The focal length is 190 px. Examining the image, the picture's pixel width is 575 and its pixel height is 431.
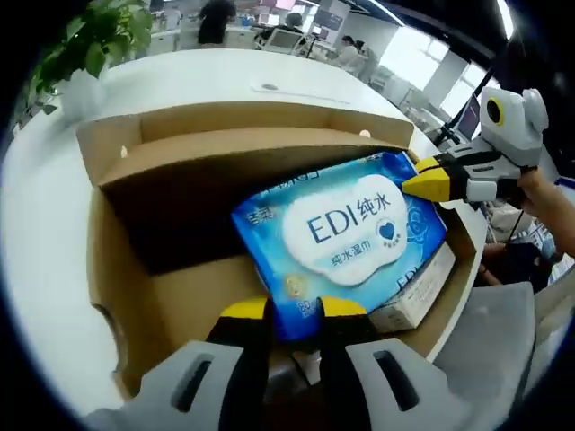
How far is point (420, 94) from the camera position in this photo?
10.190 ft

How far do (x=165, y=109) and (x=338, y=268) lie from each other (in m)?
0.248

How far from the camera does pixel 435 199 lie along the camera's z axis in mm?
140

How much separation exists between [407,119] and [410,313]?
0.864m

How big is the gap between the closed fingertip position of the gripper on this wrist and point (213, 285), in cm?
6.3

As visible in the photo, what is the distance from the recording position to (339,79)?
66.3 centimetres

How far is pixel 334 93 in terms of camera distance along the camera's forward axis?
488mm

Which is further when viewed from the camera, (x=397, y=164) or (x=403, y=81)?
(x=403, y=81)

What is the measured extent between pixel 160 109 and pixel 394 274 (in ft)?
0.967

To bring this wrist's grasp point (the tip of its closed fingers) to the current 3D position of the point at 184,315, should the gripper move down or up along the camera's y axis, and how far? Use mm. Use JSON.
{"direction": "down", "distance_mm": 27}

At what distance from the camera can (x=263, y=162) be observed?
0.116 m

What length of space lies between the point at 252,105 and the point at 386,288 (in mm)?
257

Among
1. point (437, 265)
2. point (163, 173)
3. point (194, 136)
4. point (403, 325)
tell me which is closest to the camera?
point (163, 173)

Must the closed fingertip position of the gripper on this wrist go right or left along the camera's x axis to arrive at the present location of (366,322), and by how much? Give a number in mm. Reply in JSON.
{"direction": "right", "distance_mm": 37}

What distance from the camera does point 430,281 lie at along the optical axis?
124mm

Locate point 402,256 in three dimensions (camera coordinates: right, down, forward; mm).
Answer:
(88, 34, 134)

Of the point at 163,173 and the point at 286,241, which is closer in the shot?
the point at 163,173

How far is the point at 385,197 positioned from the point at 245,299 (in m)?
0.142

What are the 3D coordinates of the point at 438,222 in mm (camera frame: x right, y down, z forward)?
(143, 8, 148)

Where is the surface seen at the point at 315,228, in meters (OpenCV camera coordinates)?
(0.014, 0.010, 0.129)

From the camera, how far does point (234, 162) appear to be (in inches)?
4.09

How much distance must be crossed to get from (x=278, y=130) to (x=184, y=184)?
6.08 inches

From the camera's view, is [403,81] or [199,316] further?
[403,81]

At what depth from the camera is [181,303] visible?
115 millimetres

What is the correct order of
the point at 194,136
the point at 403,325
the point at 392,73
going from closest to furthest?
the point at 403,325 → the point at 194,136 → the point at 392,73

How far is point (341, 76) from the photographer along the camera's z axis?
73.1 cm

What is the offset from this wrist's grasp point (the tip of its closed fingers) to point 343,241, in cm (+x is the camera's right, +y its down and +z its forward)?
(3.7, -3.1, 0.4)
